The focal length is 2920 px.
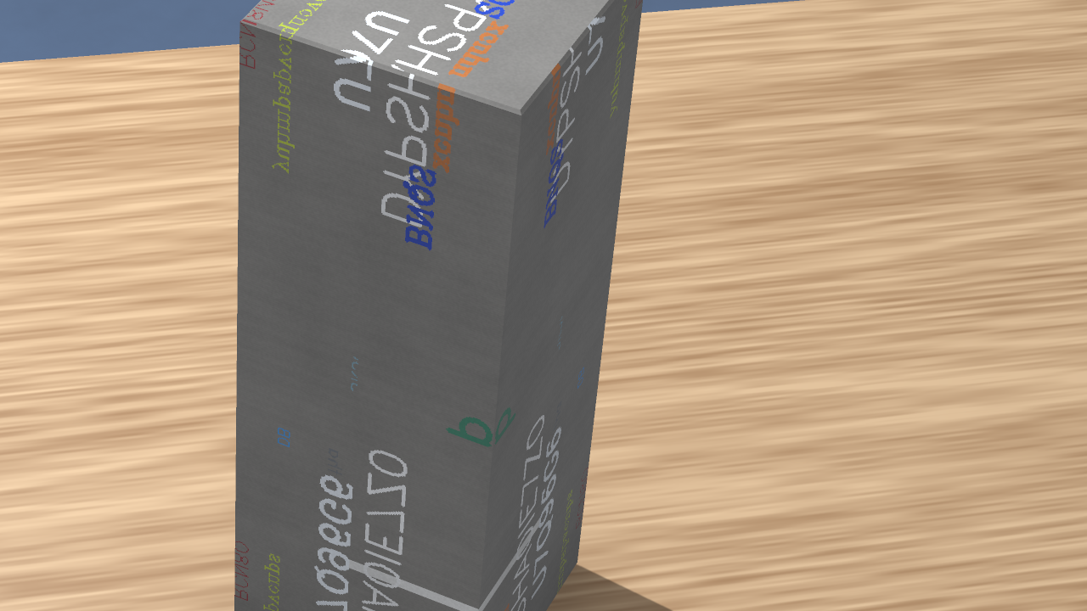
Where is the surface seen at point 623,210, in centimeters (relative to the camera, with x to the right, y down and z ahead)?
(2.6, -3.1, 95.4)

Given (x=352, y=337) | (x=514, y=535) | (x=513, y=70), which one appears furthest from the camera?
(x=514, y=535)

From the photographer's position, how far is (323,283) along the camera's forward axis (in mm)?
702

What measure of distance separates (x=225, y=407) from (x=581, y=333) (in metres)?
0.16

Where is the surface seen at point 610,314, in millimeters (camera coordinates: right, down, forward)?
(21, 3, 914)

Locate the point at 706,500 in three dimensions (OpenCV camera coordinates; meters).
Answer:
(0.047, 0.057, 0.853)

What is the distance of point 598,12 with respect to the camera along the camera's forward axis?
0.68m

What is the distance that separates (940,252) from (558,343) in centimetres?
25.1

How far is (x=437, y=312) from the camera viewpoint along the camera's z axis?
2.269 ft

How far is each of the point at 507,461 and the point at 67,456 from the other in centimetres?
17.7

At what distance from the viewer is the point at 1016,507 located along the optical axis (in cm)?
86.1

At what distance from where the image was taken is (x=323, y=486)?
2.443 feet

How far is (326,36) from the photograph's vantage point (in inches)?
26.03

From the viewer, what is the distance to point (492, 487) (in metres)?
0.72

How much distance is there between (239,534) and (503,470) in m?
0.09

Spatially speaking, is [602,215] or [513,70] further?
[602,215]

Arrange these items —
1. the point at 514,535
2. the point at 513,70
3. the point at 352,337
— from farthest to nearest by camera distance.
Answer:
the point at 514,535 > the point at 352,337 > the point at 513,70

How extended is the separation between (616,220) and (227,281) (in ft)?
0.67

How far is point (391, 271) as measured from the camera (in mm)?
690

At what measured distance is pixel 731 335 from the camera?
911 mm

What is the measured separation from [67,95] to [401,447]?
11.93 inches

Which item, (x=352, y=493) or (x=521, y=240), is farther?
(x=352, y=493)

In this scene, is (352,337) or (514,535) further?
(514,535)
